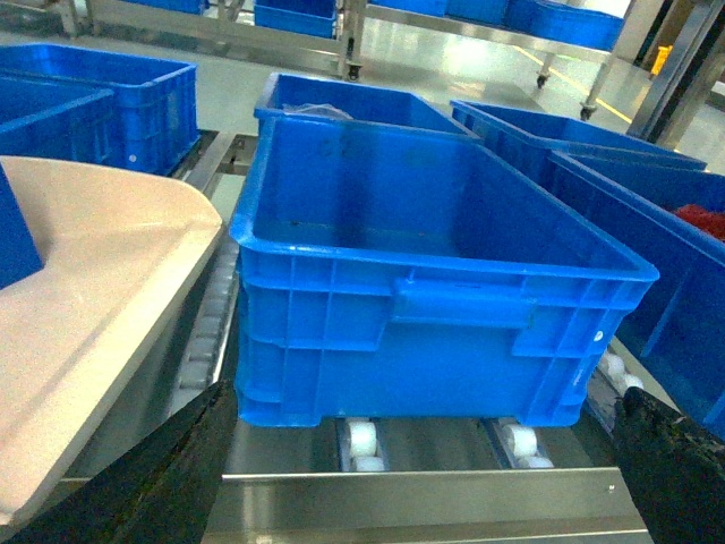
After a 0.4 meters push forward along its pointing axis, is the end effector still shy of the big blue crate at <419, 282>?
No

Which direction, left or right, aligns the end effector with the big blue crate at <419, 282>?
Right

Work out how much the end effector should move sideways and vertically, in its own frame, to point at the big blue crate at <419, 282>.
Right 0.023 meters and down 0.090 meters

